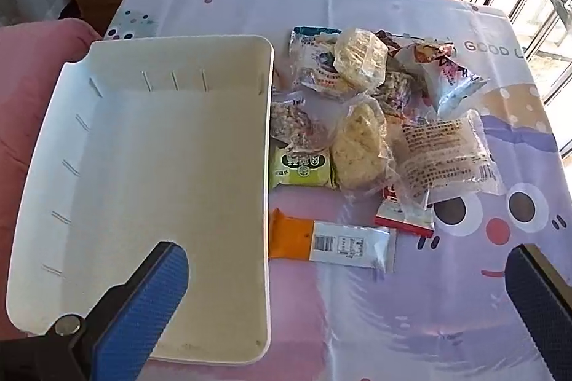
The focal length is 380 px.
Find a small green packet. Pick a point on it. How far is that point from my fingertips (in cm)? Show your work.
Where the fingertips would meet: pixel (341, 237), depth ≈ 13.1 cm
Small green packet: pixel (288, 167), depth ≈ 39.3 cm
Ahead = object depth - fingertip depth = 39.3 - 13.1 = 26.2 cm
Right of the fingertips ≈ -5.6 cm
Down from the fingertips ≈ -0.5 cm
Distance = √(ahead² + right² + down²) = √(26.2² + (-5.6)² + (-0.5)²) = 26.8 cm
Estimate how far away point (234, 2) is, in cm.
53.4
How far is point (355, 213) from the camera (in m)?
0.40
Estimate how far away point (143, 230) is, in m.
0.35
